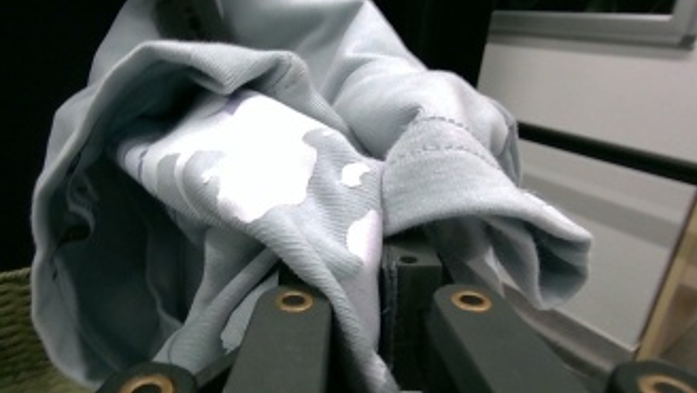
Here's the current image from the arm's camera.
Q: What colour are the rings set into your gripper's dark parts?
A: Gold or brass-coloured
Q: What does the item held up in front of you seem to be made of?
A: It seems to be made of woven fabric, like cotton or denim.
Q: How much distance separates the camera from the grey garment near column 290, row 181, in millimeters?
A: Depth: 89 mm.
Q: Depth of pixel column 496, row 340 from the viewer, in millimeters?
A: 65 mm from the camera.
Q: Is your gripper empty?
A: No, it's holding something.
